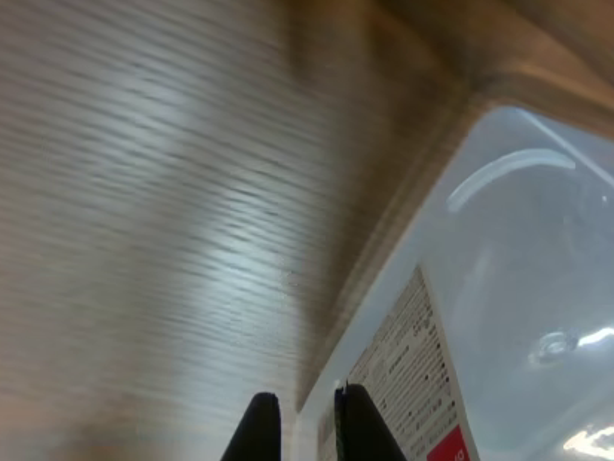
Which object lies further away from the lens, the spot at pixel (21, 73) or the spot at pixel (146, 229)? The spot at pixel (146, 229)
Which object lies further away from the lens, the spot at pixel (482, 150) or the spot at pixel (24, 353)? The spot at pixel (24, 353)
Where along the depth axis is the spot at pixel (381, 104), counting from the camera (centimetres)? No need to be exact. About 13 cm
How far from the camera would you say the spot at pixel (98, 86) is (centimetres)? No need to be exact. About 12 cm
